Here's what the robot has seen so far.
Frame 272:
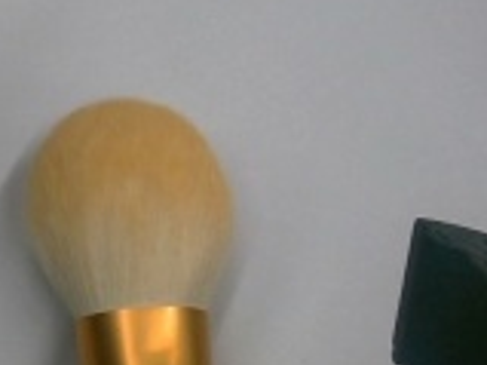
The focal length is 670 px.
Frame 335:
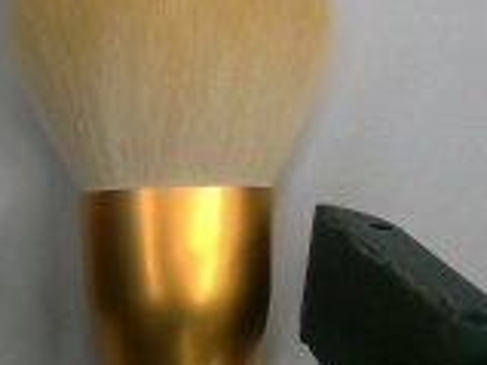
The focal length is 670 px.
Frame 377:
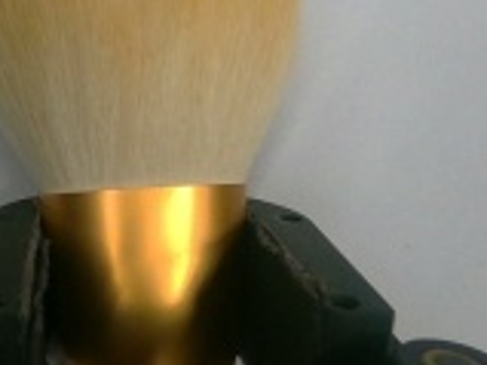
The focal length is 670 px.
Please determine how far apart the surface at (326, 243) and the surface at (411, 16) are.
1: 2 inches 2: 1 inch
1
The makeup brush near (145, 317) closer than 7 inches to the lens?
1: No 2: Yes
2
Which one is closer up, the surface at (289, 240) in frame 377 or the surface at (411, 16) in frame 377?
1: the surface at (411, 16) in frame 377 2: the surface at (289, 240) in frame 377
2
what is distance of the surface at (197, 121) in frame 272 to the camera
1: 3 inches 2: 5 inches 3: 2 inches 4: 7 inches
4
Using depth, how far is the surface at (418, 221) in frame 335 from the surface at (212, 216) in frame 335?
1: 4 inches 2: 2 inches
2
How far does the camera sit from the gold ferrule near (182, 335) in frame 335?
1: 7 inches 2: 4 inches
2
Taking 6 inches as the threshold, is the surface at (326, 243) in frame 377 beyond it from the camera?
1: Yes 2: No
2
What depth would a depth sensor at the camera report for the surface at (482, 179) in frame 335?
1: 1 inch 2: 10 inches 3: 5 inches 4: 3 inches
3
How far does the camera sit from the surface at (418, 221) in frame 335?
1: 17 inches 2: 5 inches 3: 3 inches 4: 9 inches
2
